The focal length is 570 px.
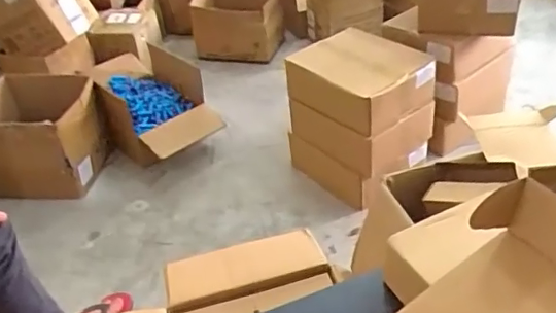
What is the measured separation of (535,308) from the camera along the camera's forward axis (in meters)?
0.439

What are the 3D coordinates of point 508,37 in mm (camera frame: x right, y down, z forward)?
(698, -361, 1729)

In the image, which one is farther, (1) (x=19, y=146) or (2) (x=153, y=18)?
(2) (x=153, y=18)

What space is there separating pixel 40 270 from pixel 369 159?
936mm

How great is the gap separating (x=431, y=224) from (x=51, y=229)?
1393 mm

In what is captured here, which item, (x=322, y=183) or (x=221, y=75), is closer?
(x=322, y=183)

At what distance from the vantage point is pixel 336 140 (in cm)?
160.8

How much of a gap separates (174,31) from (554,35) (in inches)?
66.56

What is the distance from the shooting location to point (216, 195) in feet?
5.717

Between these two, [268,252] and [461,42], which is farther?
[461,42]

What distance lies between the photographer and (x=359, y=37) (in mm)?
1737

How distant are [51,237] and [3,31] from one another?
77.1cm

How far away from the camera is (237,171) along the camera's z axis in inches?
71.71

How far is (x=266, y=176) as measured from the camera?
69.78 inches

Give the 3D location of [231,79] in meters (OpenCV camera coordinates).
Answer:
(-0.186, -0.305, 2.269)

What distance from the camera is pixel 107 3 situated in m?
2.161

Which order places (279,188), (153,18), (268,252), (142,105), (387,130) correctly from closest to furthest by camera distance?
(268,252), (387,130), (279,188), (142,105), (153,18)

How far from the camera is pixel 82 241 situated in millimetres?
1631

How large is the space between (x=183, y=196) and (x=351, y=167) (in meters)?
0.531

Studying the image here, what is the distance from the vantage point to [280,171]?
179.6 centimetres

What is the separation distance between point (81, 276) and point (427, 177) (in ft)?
3.215

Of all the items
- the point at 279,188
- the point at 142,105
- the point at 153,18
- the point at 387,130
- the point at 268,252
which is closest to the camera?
the point at 268,252

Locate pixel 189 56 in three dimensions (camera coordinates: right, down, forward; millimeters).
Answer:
(-393, -448, 2544)
